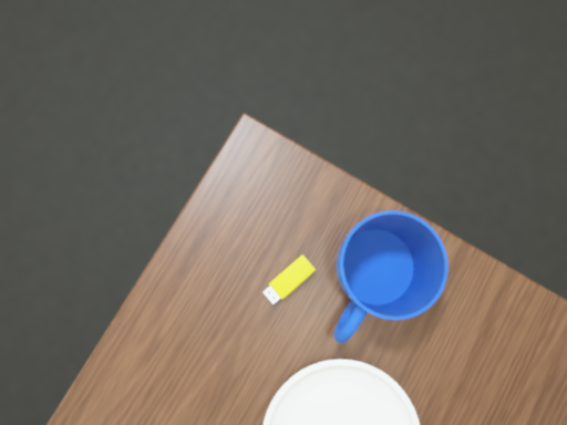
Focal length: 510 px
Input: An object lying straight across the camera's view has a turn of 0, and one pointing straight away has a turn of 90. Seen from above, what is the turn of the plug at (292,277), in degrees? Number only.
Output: 41
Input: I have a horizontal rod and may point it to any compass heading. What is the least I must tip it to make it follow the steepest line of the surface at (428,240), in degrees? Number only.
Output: 86
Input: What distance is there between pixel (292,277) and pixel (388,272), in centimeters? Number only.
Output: 8.7
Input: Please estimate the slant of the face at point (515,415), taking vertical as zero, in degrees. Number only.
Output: 90
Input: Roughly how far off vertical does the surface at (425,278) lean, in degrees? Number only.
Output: 5
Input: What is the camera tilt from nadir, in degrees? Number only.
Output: 8
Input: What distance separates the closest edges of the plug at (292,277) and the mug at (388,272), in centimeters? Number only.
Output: 1.8
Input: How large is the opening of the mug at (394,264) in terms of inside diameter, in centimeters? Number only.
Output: 7.9
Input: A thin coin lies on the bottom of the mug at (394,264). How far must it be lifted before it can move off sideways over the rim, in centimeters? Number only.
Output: 6.7
